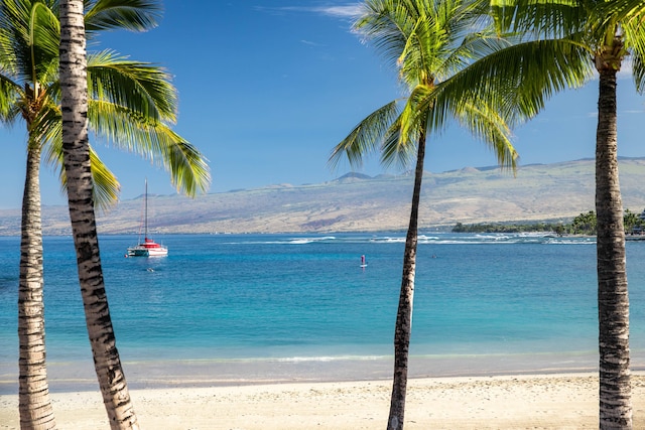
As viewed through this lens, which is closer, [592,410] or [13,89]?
[13,89]

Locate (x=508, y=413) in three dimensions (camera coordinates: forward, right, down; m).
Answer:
(12.91, 4.01, 4.28)

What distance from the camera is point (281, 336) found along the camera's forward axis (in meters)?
27.5

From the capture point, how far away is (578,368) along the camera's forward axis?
62.3 feet

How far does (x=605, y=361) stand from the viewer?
612cm

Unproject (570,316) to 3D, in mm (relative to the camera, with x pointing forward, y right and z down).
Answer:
(32219, 13352, 5471)

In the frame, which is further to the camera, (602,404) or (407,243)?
(407,243)

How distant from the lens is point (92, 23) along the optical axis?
8.30m

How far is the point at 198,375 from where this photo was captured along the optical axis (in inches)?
744

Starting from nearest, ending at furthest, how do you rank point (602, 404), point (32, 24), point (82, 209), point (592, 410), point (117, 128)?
point (82, 209) → point (602, 404) → point (32, 24) → point (117, 128) → point (592, 410)

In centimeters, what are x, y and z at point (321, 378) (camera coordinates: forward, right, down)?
(1822, -2, 496)

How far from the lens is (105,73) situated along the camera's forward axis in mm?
7992

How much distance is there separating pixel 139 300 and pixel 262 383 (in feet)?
102

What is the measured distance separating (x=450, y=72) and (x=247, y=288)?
147 ft

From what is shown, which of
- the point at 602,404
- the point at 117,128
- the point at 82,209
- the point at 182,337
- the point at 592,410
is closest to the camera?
the point at 82,209

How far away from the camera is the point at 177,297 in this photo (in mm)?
46500

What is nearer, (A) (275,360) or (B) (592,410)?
(B) (592,410)

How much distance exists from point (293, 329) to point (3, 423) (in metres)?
17.9

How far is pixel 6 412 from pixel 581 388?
543 inches

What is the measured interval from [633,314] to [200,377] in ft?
77.0

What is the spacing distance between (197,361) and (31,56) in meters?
15.8

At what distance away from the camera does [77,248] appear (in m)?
4.85

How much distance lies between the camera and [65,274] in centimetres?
7231
